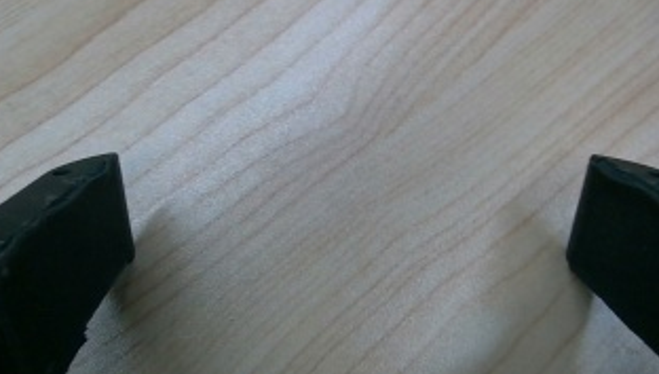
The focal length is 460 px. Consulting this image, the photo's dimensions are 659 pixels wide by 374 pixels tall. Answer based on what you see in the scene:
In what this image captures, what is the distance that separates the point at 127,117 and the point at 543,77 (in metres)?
0.11

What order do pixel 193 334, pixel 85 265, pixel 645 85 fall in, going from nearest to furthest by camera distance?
pixel 85 265 < pixel 193 334 < pixel 645 85

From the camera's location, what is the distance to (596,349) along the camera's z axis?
0.10m

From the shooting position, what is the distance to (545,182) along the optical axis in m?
0.11

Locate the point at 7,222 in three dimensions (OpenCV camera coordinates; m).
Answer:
(-0.044, 0.005, 0.060)

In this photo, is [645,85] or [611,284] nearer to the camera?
[611,284]

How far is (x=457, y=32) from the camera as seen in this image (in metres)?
0.12

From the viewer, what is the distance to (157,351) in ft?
0.30

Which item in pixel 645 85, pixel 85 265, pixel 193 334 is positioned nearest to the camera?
pixel 85 265

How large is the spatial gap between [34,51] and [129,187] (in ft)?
0.16

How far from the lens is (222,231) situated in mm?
102

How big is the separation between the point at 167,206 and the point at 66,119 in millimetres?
35

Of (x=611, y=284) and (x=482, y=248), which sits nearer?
(x=611, y=284)

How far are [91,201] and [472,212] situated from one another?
0.08 m

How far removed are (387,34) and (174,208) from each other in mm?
71

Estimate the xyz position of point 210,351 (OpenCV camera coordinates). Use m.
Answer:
(-0.024, 0.034, 0.093)

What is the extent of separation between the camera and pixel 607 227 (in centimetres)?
8.1

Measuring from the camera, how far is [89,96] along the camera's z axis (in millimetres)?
112

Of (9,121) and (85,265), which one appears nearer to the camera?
(85,265)

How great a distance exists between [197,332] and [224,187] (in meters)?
0.03

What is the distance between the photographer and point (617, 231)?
79 millimetres

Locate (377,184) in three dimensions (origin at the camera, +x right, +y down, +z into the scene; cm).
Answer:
(1.1, -0.1, 10.7)

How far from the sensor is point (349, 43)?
121 mm
